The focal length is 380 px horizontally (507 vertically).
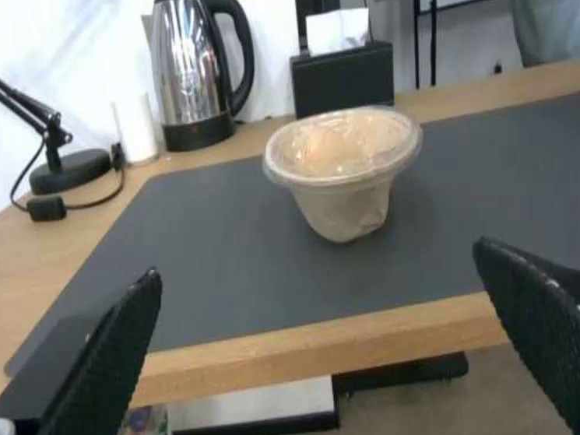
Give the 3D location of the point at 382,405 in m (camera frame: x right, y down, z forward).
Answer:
(0.327, 0.498, 1.325)

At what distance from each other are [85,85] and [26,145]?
19.9 centimetres

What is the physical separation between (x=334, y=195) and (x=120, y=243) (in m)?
0.282

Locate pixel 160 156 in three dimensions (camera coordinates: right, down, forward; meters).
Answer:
(-0.266, -0.092, 0.785)

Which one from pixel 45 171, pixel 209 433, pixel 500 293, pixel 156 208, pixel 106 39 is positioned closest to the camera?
pixel 500 293

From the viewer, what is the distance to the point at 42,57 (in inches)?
34.75

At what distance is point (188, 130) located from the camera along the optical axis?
0.768 m

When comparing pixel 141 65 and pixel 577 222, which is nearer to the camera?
pixel 577 222

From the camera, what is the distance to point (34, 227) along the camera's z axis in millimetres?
561

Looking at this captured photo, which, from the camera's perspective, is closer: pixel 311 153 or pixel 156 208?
pixel 311 153

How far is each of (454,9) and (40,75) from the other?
2.841 m

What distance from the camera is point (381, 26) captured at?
3.086m

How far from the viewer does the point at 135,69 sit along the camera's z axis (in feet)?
2.932

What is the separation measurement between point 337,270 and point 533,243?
16.3cm

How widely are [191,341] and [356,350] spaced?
0.124 m

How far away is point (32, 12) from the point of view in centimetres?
85.4

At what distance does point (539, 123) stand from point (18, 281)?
705mm

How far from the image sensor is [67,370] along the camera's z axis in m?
0.075

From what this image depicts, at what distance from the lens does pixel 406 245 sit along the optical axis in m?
0.349

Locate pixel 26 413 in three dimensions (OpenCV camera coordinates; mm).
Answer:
(-47, 26, 66)

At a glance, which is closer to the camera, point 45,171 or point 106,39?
point 45,171

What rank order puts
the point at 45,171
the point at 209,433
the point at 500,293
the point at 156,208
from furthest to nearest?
the point at 209,433 → the point at 45,171 → the point at 156,208 → the point at 500,293

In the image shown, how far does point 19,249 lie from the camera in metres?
0.502
